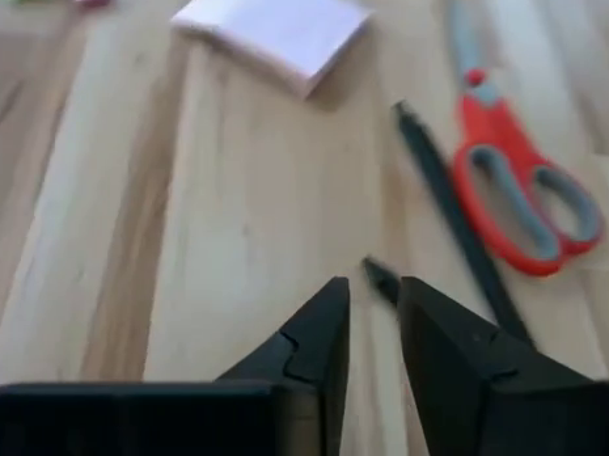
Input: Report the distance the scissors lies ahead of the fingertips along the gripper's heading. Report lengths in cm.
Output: 11.2cm.
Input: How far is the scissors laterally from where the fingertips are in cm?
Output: Right: 6.6cm.
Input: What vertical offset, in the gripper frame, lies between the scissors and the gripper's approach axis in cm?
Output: Up: 1.9cm.
